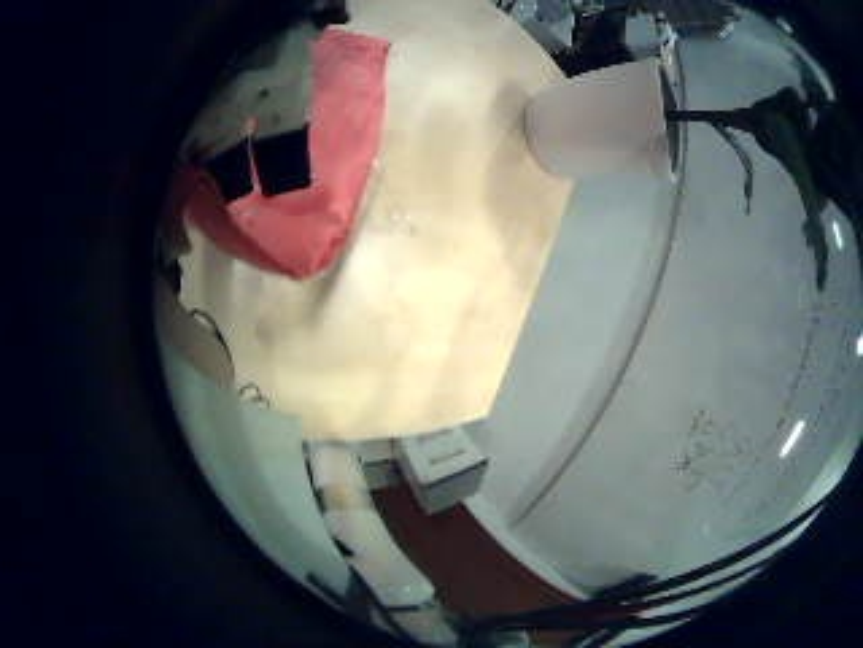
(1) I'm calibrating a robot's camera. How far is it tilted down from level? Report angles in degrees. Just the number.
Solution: 57
